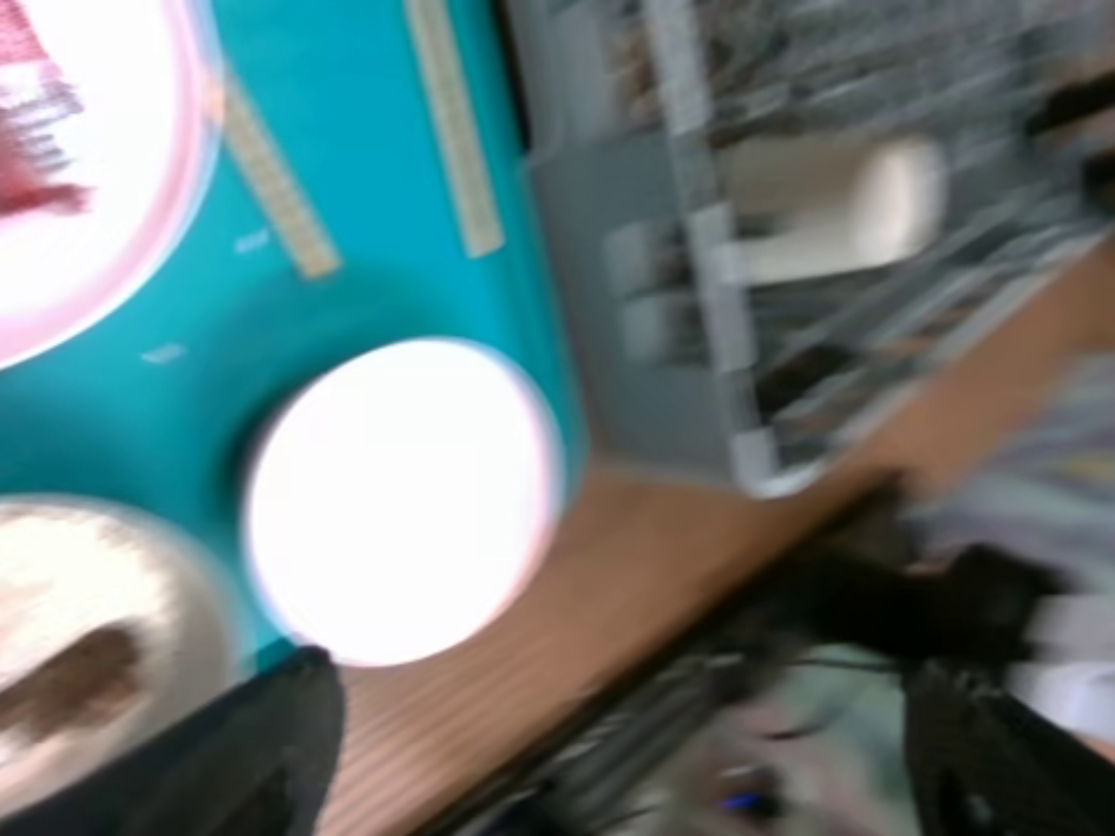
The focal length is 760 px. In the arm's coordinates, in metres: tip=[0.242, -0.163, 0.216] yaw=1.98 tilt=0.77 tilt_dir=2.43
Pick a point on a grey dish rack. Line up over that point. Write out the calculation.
Grey dish rack: pixel (742, 375)
Spot straight below the gripper: (199, 438)
Offset right in the image ≈ 0.182 m
Offset up in the image ≈ 0.020 m
Image right, in the arm's axes = (cos(yaw), sin(yaw)) = (cos(1.98), sin(1.98)) = (-0.398, 0.917)
Image up, in the arm's axes = (-sin(yaw), cos(yaw)) = (-0.917, -0.398)
Move = offset right * image right + offset up * image up = 0.182 * (-0.398, 0.917) + 0.020 * (-0.917, -0.398) = (-0.091, 0.159) m
Target = tip + move = (0.242, -0.163) + (-0.091, 0.159) = (0.151, -0.004) m
Length of the move = sqrt((-0.091)^2 + 0.159^2) = 0.183 m
Lined up before moving (within 0.02 m)? 0.183 >= 0.02, so no
